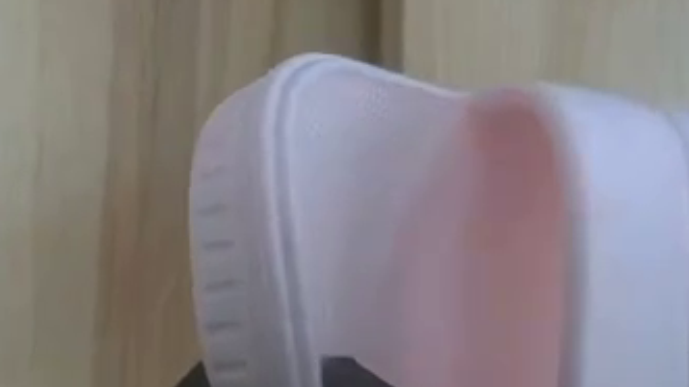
[request] The soft light pink foam slide located at (536, 284) — depth in centimeters?
[reply] 12.7 centimeters
[request] If you stretched a string from pixel (658, 86) straight to the soft light pink foam slide located at (536, 284), how long would it be in centimeters?
[reply] 11.4 centimeters
[request] Of the two, pixel (671, 300) and pixel (350, 13), which one is farther back?
[reply] Pixel (350, 13)
[request] I need to know which of pixel (500, 169) and pixel (658, 86) is farther from the camera.
[reply] Pixel (658, 86)
[request] Please tell me the depth of pixel (685, 136) as seen from the camera. [centimeters]
[reply] 14.2 centimeters
